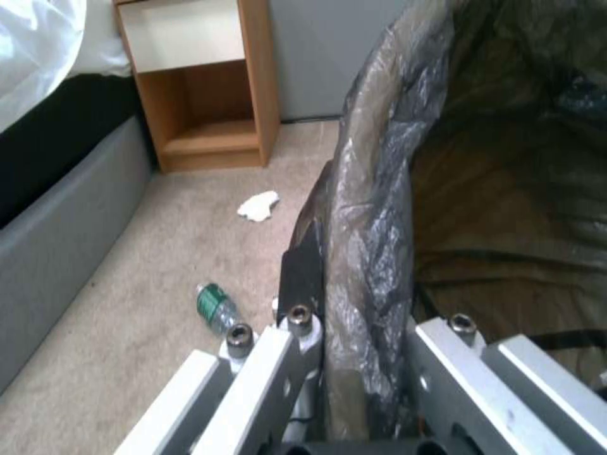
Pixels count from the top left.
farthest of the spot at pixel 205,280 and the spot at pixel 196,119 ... the spot at pixel 196,119
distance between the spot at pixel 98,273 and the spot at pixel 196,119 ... 689 mm
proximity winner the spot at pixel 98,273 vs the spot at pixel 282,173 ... the spot at pixel 98,273
